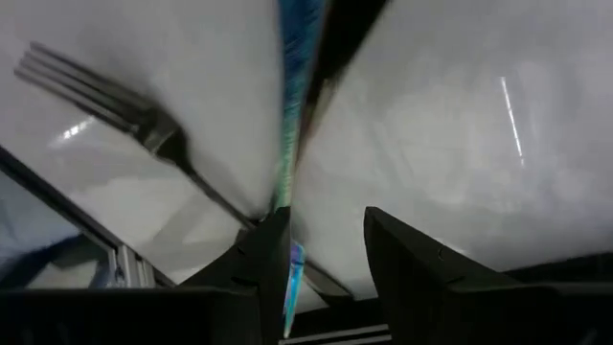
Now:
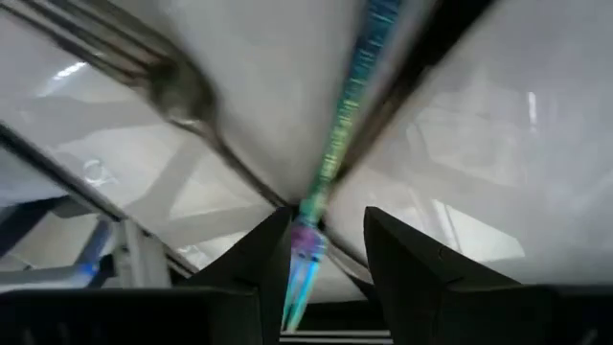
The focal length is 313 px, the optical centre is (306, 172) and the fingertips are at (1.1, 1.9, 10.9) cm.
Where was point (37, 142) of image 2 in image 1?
[60, 187]
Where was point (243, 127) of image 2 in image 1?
[212, 163]
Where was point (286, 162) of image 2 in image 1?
[249, 189]
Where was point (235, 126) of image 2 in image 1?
[205, 161]
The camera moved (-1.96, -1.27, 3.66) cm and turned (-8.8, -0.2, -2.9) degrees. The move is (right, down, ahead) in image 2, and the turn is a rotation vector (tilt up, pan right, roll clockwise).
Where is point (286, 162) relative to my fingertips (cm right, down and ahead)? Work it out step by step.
Match in image 1: (249, 189)
Lens distortion: small
Without the rotation = (249, 189) rotated by (8.8, 0.2, 2.9) degrees = (250, 138)
Shift in x = 250 − 286 = -36 px
Pixels from centre = 250 − 306 = -56 px
Depth = (focal length × move right − pixels from centre × move ahead) ÷ shift = (313 × (-1.96) − (-56) × 3.66) ÷ (-36) = (-613.48 − (-204.96)) ÷ (-36) = -408.52 ÷ (-36) = 11.3 cm
Right of the camera = (x − centre x) × depth ÷ focal length = (286 − 306) × 11.3 ÷ 313 = -0.7 cm
Down from the camera = (y − centre y) × depth ÷ focal length = (162 − 172) × 11.3 ÷ 313 = -0.4 cm
From the fingertips = (right, down, depth) − fingertips = (-0.7, -0.4, 11.3) − (1.1, 1.9, 10.9) = (-1.8, -2.3, 0.4) cm
Is that point where the fingertips would close? no
